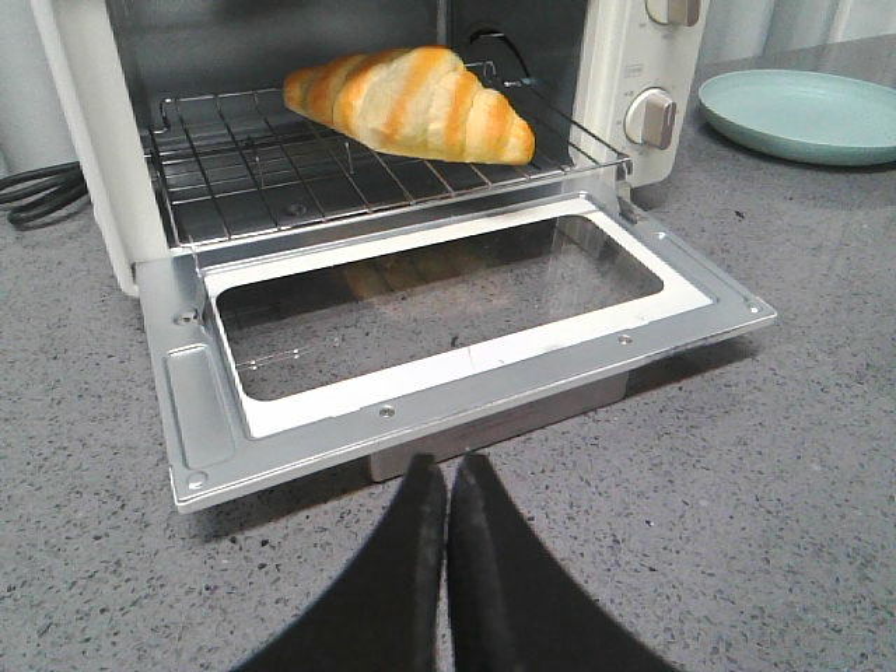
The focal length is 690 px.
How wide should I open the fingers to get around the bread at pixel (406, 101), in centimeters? That'd be about 5.8 centimeters.
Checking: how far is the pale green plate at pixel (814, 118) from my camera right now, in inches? Roughly 24.4 inches from the viewpoint.
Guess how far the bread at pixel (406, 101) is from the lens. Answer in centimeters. 35.3 centimeters, roughly.
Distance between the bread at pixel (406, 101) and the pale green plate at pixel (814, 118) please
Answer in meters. Estimated: 0.442 meters.
